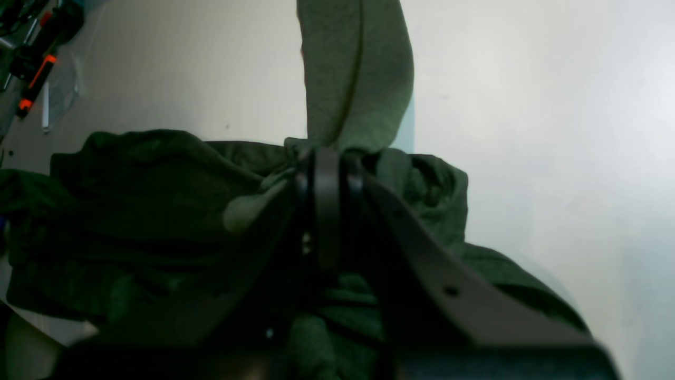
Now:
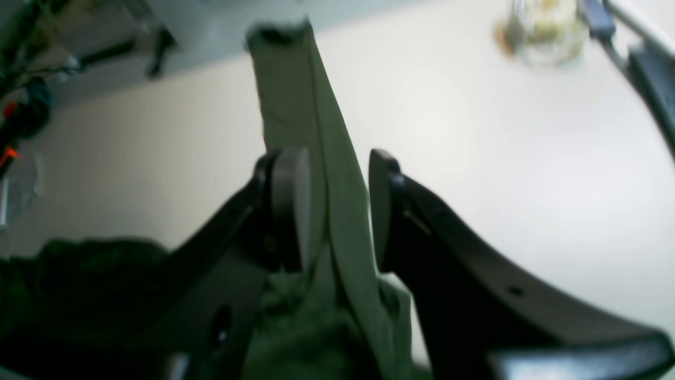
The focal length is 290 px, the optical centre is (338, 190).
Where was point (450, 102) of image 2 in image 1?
out of view
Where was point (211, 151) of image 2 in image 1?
[240, 37]
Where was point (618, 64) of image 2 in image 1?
out of view
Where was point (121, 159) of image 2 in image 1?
[151, 54]
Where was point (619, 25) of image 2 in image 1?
out of view
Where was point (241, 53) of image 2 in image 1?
out of view
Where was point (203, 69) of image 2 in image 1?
out of view
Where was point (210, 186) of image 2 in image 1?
[241, 75]
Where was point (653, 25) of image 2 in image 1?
out of view
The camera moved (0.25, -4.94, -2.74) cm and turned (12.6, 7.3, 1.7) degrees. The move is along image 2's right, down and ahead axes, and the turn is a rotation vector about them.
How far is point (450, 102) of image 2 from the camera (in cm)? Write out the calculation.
Same point in image 1: out of view, so can't triangulate
Estimated depth ≈ 32.5 cm
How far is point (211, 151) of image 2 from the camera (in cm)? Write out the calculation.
Same point in image 1: (240, 37)
Lens distortion: small
Corrected for the turn = (240, 37) rotated by (-12.6, -7.3, -1.7) degrees = (204, 109)
Shift in y = 109 - 151 = -42 px
Pixels from centre = 109 - 190 = -81 px
Depth = (focal length × move down - pixels from centre × move ahead) / shift = (290 × (-4.94) - (-81) × (-2.74)) / (-42) = (-1432.6 - 221.94) / (-42) = -1654.54 / (-42) = 39.4 cm
